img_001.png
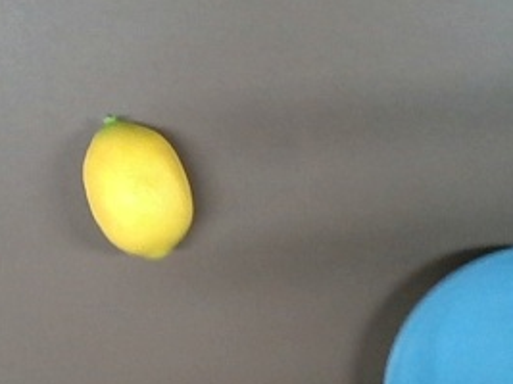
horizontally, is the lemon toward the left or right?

left

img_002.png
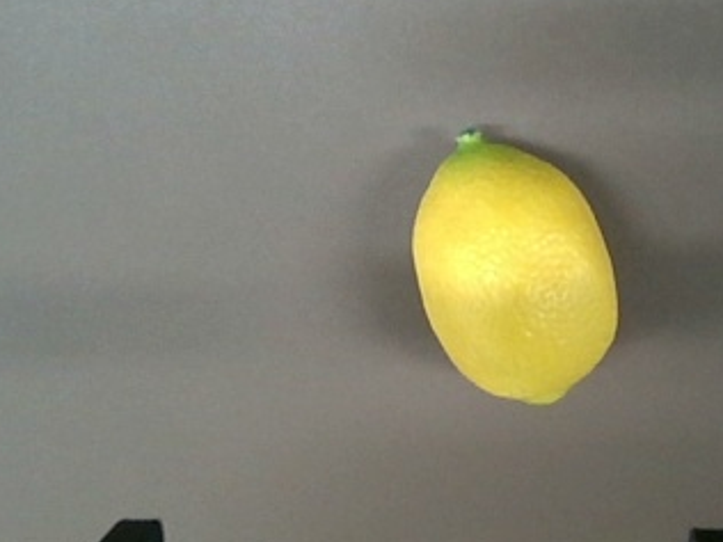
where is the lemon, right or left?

right

